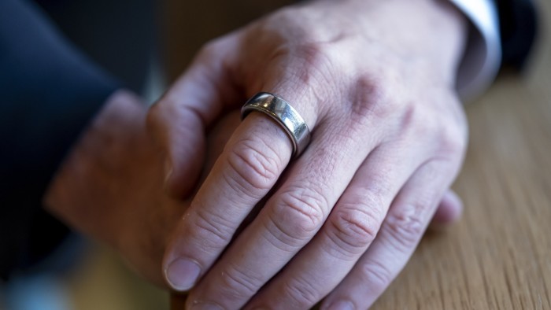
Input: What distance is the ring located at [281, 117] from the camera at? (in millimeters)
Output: 256
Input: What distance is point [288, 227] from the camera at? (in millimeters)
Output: 253
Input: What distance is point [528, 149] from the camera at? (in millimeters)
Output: 326
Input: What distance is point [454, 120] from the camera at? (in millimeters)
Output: 299
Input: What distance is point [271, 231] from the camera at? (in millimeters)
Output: 254
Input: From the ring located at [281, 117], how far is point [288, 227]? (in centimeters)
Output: 3.5
